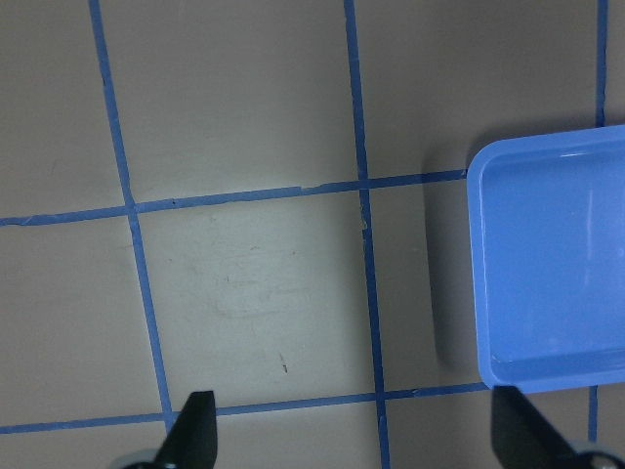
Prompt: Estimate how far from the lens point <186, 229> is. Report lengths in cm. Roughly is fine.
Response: It's about 47 centimeters away.

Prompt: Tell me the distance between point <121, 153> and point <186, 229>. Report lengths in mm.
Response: About 98 millimeters apart.

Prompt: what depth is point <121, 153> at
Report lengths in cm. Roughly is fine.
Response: Roughly 46 centimeters.

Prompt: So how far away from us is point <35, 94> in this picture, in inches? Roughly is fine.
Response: Roughly 18 inches from the viewpoint.

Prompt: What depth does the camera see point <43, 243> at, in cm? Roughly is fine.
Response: 48 centimeters, roughly.

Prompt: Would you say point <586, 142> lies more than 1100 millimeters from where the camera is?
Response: no

